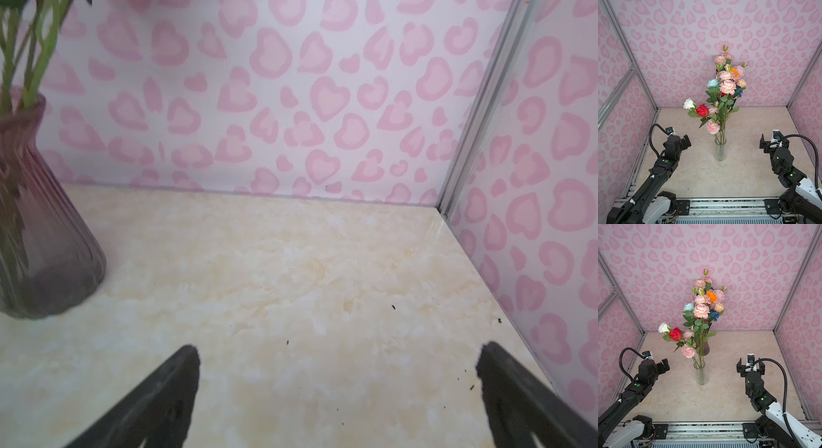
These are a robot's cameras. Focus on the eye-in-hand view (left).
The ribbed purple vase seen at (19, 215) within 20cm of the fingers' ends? no
